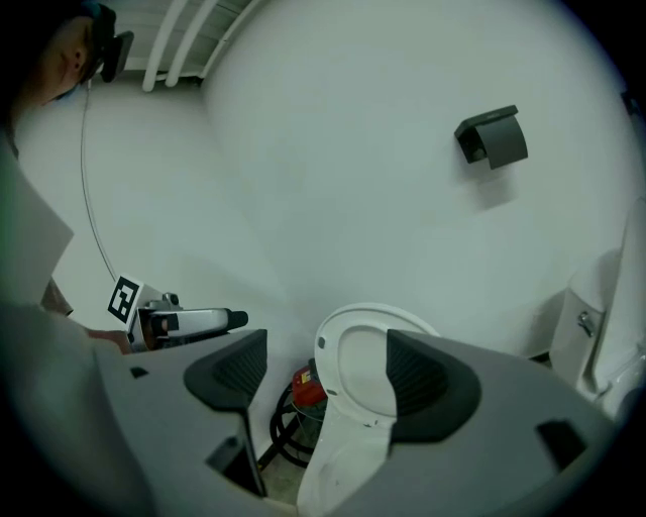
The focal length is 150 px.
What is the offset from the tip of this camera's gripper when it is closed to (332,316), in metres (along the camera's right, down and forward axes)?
(0.033, 0.090, 0.242)

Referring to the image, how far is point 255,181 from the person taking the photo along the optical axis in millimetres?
735

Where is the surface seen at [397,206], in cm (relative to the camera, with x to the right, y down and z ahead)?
(24.6, -16.4, 45.3)

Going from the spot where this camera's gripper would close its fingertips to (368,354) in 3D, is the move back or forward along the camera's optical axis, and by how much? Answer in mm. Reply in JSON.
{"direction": "forward", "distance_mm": 205}

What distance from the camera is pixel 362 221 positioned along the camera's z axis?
535 mm

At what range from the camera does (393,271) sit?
1.775ft

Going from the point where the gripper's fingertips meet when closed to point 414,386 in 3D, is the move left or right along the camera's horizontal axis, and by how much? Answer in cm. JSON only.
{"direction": "right", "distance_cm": 5.3}

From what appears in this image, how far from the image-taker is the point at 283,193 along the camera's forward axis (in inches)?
26.48

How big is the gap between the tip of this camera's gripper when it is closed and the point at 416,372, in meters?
0.073

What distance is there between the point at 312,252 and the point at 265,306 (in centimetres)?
43.8

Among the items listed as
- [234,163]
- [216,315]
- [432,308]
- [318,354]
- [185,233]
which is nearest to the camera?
[216,315]

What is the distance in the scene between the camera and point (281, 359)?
79.8cm

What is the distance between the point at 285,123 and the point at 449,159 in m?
0.635

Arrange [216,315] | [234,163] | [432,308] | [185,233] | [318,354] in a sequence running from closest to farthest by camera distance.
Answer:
[216,315] < [318,354] < [432,308] < [185,233] < [234,163]

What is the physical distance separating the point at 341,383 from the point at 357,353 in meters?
0.145

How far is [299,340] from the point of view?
94.6cm

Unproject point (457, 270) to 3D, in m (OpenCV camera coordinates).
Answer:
(0.457, 0.045, 0.411)

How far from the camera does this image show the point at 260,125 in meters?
0.581

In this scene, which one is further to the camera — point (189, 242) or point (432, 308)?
point (189, 242)

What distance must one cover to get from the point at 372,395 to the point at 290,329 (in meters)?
0.699

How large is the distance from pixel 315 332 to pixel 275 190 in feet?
2.986

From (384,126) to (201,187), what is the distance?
943mm

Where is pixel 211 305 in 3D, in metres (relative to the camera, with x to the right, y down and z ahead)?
(-0.526, 0.232, 0.615)

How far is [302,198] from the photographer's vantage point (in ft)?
2.067

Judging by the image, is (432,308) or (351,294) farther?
(351,294)

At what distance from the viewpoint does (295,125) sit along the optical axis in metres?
0.506

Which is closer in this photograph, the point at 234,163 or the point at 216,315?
the point at 216,315
